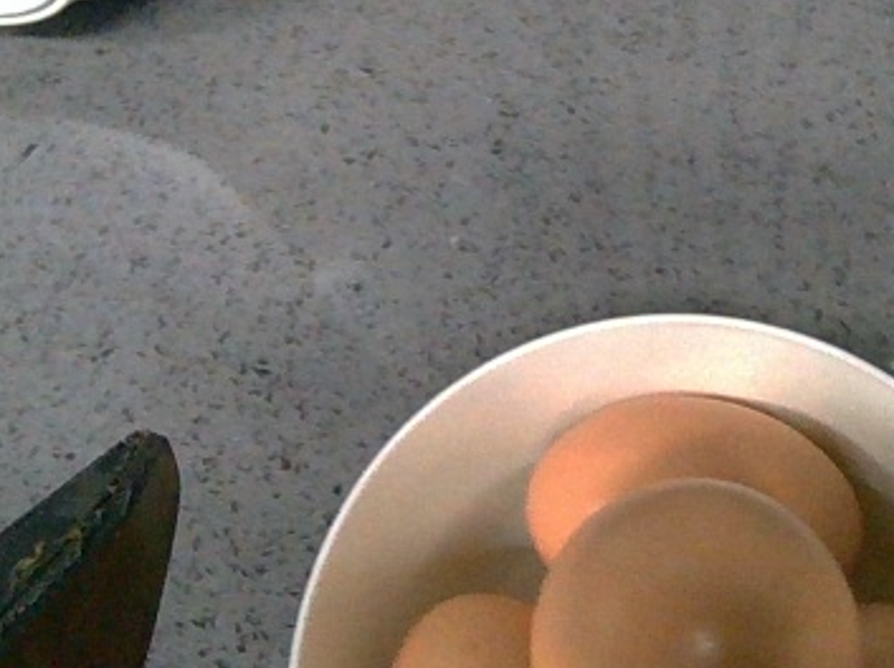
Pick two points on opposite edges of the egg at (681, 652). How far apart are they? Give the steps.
Actual size ≈ 4.1 cm
Opposite edges: (533, 652), (859, 652)
Size in the image = 859 − 533 = 326 px
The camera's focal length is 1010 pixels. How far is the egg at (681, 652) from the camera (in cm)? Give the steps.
Depth = focal length × actual size ÷ size in the image = 1010 × 4.1 ÷ 326 = 12.7 cm
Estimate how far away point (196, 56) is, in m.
0.31
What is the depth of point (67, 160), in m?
0.30
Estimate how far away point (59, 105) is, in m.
0.31
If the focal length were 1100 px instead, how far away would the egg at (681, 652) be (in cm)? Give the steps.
Depth = focal length × actual size ÷ size in the image = 1100 × 4.1 ÷ 326 = 13.8 cm
